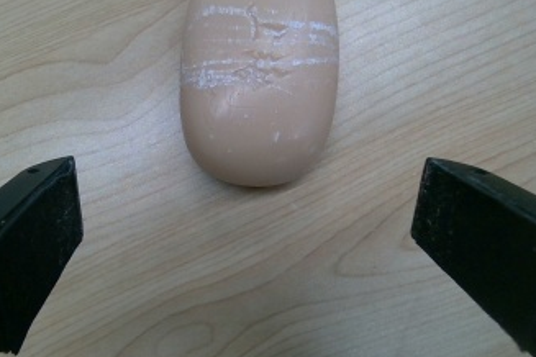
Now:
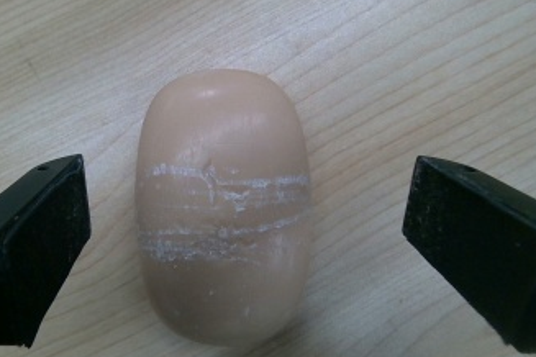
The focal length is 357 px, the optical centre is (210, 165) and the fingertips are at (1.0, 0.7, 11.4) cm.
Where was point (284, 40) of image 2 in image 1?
out of view
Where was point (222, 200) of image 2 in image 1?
[261, 35]
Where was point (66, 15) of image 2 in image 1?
out of view
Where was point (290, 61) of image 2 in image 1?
out of view
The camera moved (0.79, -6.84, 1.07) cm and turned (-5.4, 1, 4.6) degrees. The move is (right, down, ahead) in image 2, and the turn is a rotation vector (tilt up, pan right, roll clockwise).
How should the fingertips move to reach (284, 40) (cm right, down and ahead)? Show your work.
In image 1: out of view, so can't triangulate
Estimated depth ≈ 13.4 cm
Right of the camera = (x − centre x) × depth ÷ focal length = (284 − 210) × 13.4 ÷ 357 = 2.8 cm
Down from the camera = (y − centre y) × depth ÷ focal length = (40 − 165) × 13.4 ÷ 357 = -4.7 cm
From the fingertips = (right, down, depth) − fingertips = (2.8, -4.7, 13.4) − (1.0, 0.7, 11.4) = (1.8, -5.4, 2.0) cm
If I closed now, would that point be between the fingertips? no
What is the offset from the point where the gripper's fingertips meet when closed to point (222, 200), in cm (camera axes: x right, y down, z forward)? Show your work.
In image 1: (261, 35)
Lens distortion: small
With the camera's turn undone = (261, 35) rotated by (5.4, -1, -4.6) degrees = (244, -8)
Shift in y = -8 − 200 = -208 px
Pixels from centre = -8 − 165 = -173 px
Depth = (focal length × move down − pixels from centre × move ahead) ÷ shift = (357 × (-6.84) − (-173) × 1.07) ÷ (-208) = (-2441.88 − (-185.11)) ÷ (-208) = -2256.77 ÷ (-208) = 10.8 cm
Right of the camera = (x − centre x) × depth ÷ focal length = (222 − 210) × 10.8 ÷ 357 = 0.4 cm
Down from the camera = (y − centre y) × depth ÷ focal length = (200 − 165) × 10.8 ÷ 357 = 1.1 cm
From the fingertips = (right, down, depth) − fingertips = (0.4, 1.1, 10.8) − (1.0, 0.7, 11.4) = (-0.6, 0.4, -0.6) cm
If I closed now, would that point be between the fingertips? yes
